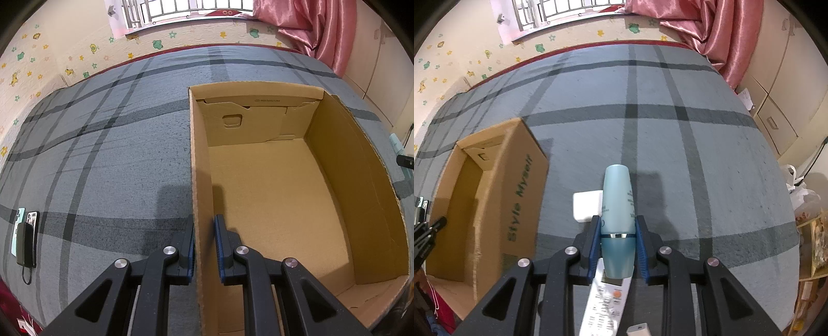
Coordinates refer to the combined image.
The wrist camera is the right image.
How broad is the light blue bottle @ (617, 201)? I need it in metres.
0.025 metres.
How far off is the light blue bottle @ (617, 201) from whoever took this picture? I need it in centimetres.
11.3 centimetres.
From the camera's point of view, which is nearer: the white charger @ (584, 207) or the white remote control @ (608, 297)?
The white remote control.
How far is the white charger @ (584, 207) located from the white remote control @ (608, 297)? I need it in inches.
5.1 inches.
